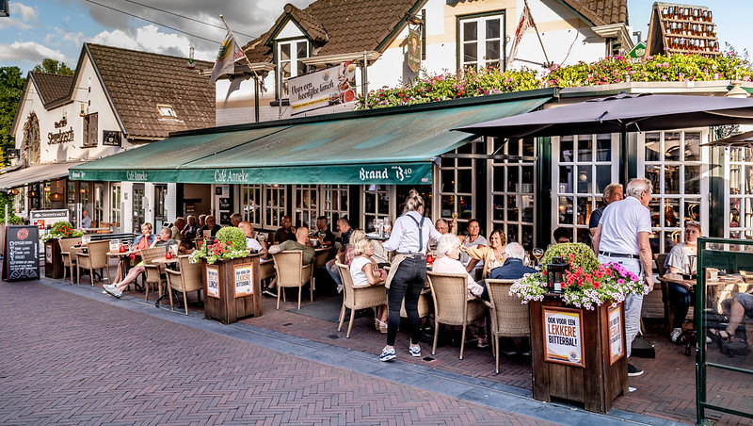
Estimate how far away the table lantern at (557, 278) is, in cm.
479.7
